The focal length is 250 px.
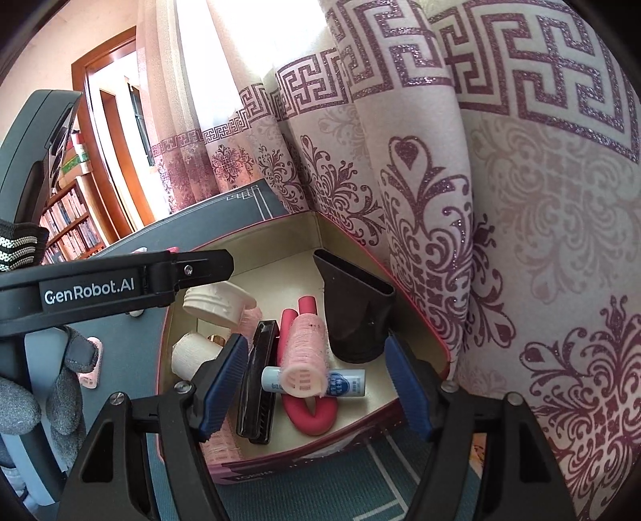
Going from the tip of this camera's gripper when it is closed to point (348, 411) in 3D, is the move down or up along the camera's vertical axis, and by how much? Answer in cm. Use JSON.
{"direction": "down", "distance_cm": 6.0}

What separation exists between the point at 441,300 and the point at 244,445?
0.532 ft

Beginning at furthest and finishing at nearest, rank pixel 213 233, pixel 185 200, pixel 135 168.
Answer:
pixel 135 168 → pixel 185 200 → pixel 213 233

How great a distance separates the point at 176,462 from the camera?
4.1 centimetres

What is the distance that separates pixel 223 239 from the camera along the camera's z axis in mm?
280

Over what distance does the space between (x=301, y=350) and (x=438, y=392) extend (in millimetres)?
82

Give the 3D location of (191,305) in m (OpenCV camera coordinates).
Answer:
(-0.094, 0.024, 0.169)

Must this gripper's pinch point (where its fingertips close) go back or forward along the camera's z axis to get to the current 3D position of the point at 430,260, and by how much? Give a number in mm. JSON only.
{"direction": "back", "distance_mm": 22}

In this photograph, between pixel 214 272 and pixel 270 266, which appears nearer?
pixel 214 272

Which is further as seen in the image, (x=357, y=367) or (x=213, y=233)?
(x=213, y=233)

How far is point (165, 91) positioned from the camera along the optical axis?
0.55 meters

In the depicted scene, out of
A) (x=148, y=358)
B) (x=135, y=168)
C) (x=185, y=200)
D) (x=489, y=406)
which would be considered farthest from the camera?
(x=135, y=168)

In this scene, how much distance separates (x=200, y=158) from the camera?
71.8 centimetres

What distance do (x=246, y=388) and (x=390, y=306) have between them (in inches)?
4.26

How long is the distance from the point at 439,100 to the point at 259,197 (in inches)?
19.96

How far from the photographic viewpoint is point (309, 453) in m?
0.09

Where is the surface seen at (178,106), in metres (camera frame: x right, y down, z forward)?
(-0.461, -0.562, 0.589)

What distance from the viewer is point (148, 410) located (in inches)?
2.38

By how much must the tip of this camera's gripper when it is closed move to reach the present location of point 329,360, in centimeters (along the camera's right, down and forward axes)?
(1.0, 3.4, 6.1)

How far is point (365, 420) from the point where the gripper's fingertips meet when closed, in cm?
4.9

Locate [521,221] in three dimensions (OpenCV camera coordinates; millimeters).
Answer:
(79, -20, 68)

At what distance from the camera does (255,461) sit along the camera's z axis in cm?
8.9

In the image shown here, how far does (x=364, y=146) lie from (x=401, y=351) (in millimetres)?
146

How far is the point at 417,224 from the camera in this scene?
10.3 centimetres

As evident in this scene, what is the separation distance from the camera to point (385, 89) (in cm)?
7.3

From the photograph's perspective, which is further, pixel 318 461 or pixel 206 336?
pixel 206 336

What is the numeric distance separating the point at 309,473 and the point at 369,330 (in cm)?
10.7
